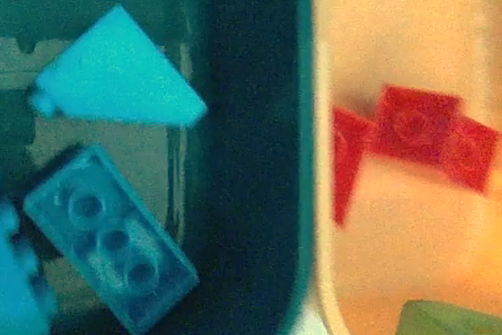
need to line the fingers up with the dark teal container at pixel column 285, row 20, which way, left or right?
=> right
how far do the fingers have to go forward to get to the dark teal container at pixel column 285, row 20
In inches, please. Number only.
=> 3.9
